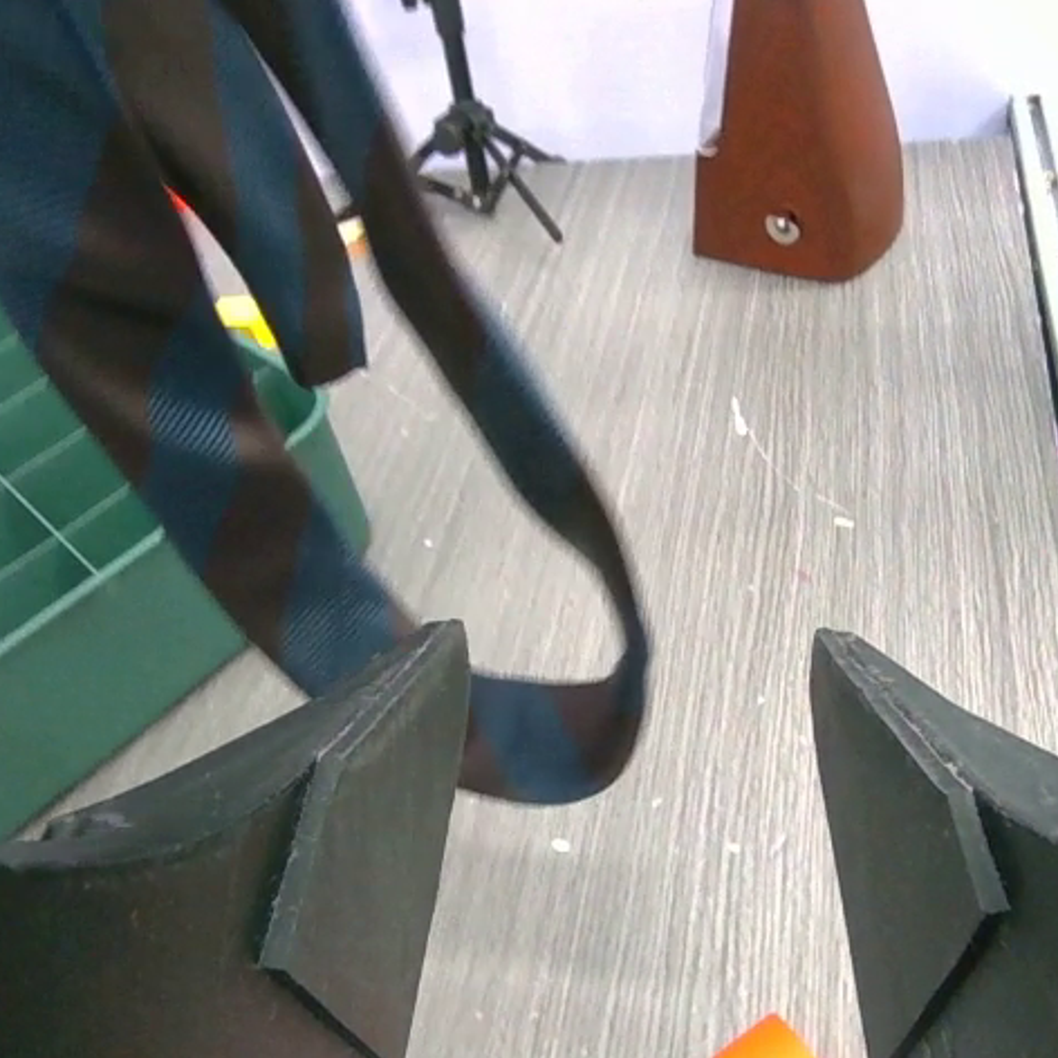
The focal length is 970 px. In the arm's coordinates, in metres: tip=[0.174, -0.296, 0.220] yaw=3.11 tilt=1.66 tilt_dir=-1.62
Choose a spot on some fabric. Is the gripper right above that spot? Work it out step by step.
Fabric: at (48, 128)
Where the gripper would land: below the image
Error right in the image: about -0.068 m
Error up in the image: about 0.041 m
Image right, in the arm's axes = (cos(yaw), sin(yaw)) = (cos(3.11), sin(3.11)) = (-1.000, 0.032)
Image up, in the arm's axes = (-sin(yaw), cos(yaw)) = (-0.032, -1.000)
Move = error right * image right + error up * image up = -0.068 * (-1.000, 0.032) + 0.041 * (-0.032, -1.000) = (0.067, -0.043) m
Goal = tip + move = (0.174, -0.296) + (0.067, -0.043) = (0.241, -0.339) m
Length of the move = sqrt(0.067^2 + (-0.043)^2) = 0.080 m
Lined up (within 0.02 m)? 0.080 >= 0.02, so no
